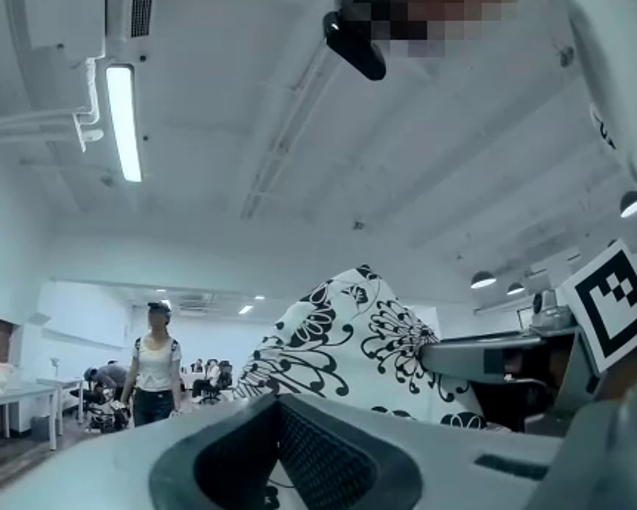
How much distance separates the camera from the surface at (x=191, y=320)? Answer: 5.72 m.
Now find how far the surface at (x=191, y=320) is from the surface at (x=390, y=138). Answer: 6.51 m.
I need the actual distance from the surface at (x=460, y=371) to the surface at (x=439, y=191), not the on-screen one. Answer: 4.41 m.
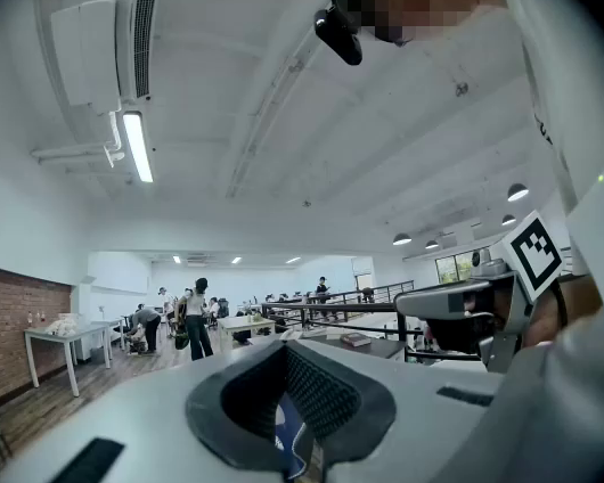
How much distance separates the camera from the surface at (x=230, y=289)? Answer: 5.52 m.
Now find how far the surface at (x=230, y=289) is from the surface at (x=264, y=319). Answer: 3.26 m.
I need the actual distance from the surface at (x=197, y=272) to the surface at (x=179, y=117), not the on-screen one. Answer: 5.19 m.
